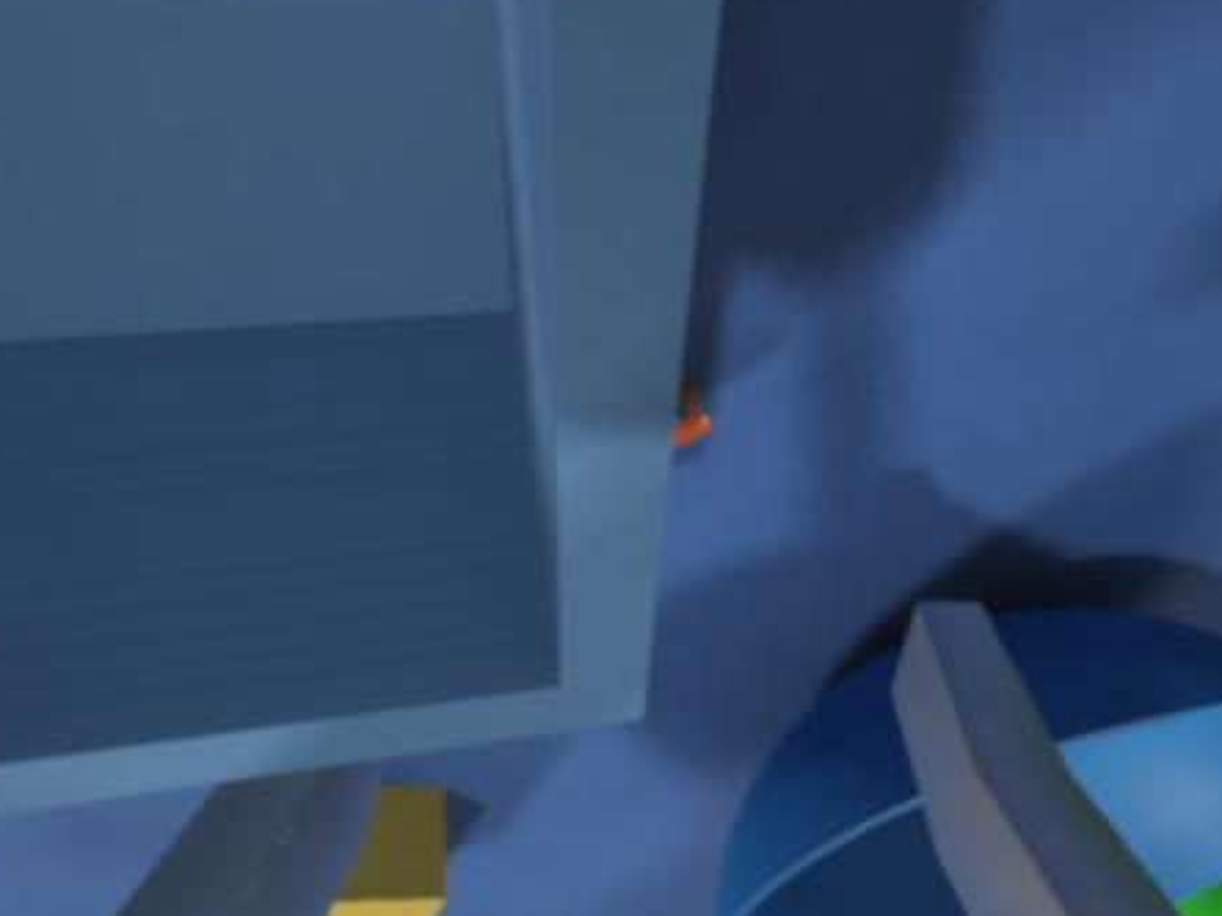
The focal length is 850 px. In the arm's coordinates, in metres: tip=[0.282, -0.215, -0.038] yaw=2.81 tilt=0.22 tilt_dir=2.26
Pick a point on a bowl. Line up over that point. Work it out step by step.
Bowl: pixel (1143, 782)
Where the gripper would land: (609, 461)
Offset right in the picture ≈ 0.140 m
Offset up in the picture ≈ -0.124 m
Picture right, in the arm's axes = (cos(yaw), sin(yaw)) = (cos(2.81), sin(2.81)) = (-0.946, 0.326)
Picture up, in the arm's axes = (-sin(yaw), cos(yaw)) = (-0.326, -0.946)
Move = offset right × picture right + offset up × picture up = 0.140 × (-0.946, 0.326) + (-0.124) × (-0.326, -0.946) = (-0.092, 0.163) m
Goal = tip + move = (0.282, -0.215) + (-0.092, 0.163) = (0.190, -0.052) m
Length of the move = √((-0.092)² + 0.163²) = 0.187 m
Lined up to begin with (within 0.02 m)? 0.187 ≥ 0.02, so no
